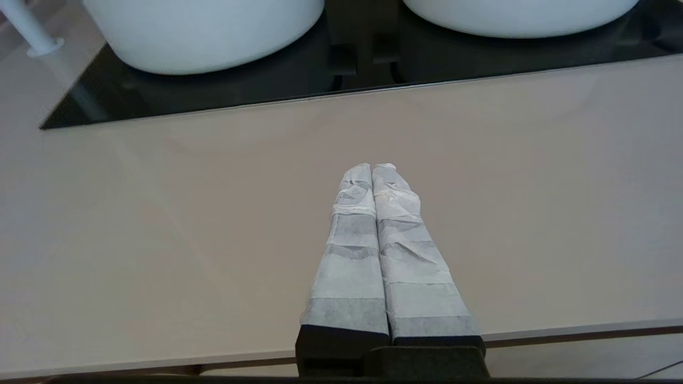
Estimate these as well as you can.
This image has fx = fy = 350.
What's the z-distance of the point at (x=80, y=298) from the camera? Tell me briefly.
The range from the camera to the point at (x=80, y=298) is 252 mm.
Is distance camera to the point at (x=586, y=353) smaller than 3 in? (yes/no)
no
